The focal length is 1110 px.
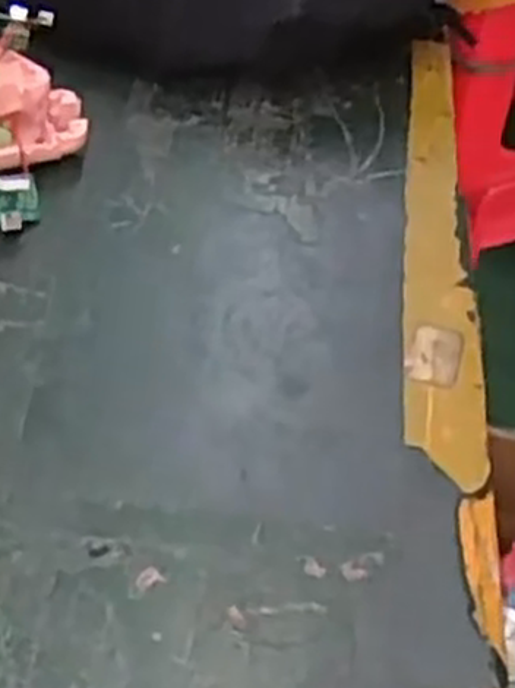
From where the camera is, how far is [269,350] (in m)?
0.426

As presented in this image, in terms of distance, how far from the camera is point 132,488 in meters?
0.387

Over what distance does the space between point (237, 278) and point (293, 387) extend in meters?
0.056

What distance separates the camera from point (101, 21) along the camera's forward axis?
0.504m

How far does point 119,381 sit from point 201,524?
0.222ft

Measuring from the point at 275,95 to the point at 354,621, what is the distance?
0.837 ft

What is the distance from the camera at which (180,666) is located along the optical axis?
34.9cm

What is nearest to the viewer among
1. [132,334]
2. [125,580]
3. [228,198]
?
[125,580]

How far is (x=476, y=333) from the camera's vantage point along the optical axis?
0.433m

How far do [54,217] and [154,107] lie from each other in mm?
82

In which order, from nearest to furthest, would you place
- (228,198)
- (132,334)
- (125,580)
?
(125,580)
(132,334)
(228,198)

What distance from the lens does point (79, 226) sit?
1.514ft

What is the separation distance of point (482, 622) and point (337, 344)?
0.115m

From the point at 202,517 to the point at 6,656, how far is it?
78 mm

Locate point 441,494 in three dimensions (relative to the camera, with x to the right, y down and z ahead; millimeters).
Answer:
(62, 50, 389)

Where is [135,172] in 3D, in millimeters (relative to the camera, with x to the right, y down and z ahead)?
(-54, -76, 483)

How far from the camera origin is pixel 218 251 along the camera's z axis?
1.496 ft

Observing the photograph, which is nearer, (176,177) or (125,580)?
(125,580)

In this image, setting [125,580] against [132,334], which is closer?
[125,580]

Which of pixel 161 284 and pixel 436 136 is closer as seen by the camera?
pixel 161 284

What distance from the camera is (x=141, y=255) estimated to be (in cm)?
45.3

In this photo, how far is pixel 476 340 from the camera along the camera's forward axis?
430 millimetres

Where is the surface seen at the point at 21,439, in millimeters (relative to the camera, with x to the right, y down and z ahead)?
(-85, 34, 396)
